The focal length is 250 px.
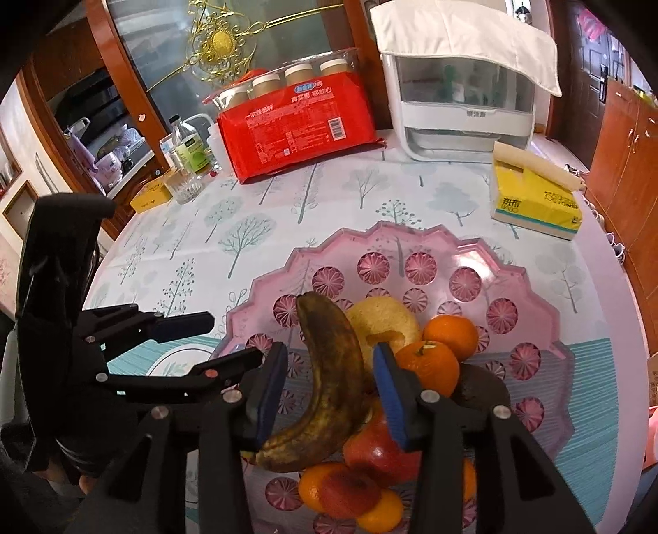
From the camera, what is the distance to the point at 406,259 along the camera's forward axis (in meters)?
0.215

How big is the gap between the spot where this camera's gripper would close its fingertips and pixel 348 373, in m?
0.021

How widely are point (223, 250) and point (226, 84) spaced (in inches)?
18.57

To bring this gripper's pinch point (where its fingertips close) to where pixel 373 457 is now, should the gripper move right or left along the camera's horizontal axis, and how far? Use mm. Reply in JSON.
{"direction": "right", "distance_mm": 25}

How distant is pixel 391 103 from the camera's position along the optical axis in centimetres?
34.9

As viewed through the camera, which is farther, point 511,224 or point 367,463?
point 511,224

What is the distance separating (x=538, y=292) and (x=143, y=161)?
75.04 inches

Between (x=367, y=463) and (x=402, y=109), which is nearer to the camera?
(x=367, y=463)

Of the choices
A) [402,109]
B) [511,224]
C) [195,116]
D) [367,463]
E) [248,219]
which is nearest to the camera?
[367,463]

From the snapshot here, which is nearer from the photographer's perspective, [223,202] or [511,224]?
[511,224]

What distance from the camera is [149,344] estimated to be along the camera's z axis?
29.1 cm

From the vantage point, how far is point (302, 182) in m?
0.414

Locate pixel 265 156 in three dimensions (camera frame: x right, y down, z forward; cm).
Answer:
(-11.8, -23.3, 41.1)

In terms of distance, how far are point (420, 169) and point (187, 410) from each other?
1.398ft

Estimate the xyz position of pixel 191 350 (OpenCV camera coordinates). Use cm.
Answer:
(-17.0, 8.3, 27.0)

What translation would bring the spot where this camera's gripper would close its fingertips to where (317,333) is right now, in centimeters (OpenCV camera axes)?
(-0.8, -0.7, 1.7)

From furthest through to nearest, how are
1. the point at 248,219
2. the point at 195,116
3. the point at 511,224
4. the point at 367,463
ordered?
the point at 195,116
the point at 248,219
the point at 511,224
the point at 367,463

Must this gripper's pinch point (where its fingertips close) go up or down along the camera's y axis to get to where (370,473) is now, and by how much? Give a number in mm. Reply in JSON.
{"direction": "down", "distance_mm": 81}

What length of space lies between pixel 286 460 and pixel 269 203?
0.373 meters

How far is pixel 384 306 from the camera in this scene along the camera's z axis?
0.176m

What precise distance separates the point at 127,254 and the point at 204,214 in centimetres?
25.4

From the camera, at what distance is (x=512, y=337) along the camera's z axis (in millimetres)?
157

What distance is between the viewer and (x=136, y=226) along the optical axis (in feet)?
1.776

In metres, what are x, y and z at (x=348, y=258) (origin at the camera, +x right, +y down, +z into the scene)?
(0.017, -0.021, 0.224)

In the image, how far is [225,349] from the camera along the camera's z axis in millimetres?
184

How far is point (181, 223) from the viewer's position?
1.485 ft
